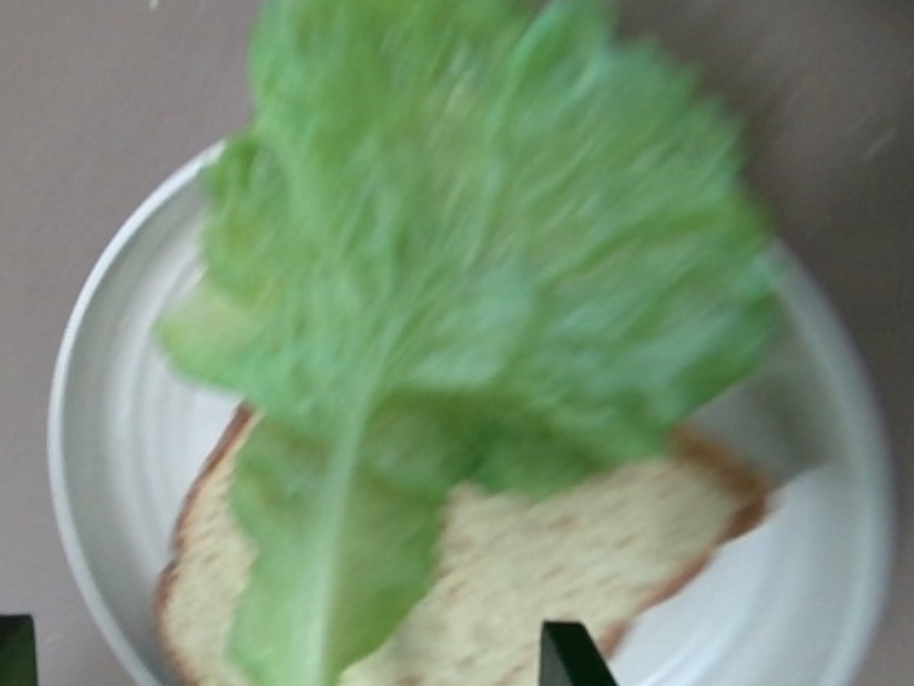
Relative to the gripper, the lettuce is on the right.
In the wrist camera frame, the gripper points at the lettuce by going up.
